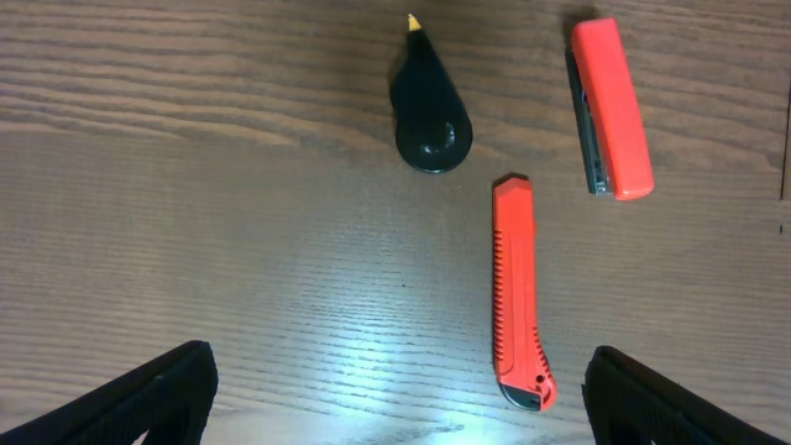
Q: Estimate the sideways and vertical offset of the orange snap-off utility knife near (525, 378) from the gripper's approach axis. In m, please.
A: Right by 0.08 metres and down by 0.13 metres.
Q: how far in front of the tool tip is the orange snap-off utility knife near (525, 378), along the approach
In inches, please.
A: 4 inches.
